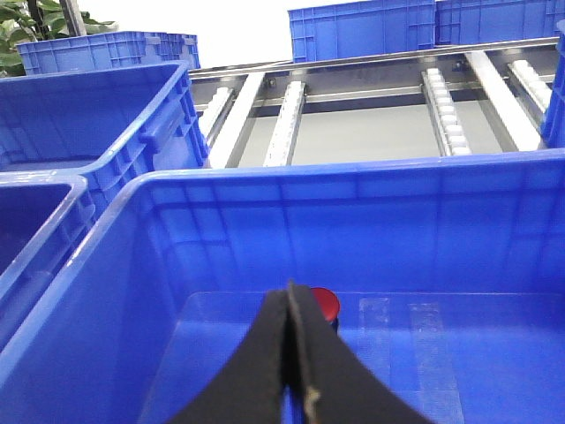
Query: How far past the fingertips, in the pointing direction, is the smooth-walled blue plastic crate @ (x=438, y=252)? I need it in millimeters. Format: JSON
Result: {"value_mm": 265}
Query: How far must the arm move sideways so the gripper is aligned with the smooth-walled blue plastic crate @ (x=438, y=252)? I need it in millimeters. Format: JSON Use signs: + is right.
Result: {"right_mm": 147}
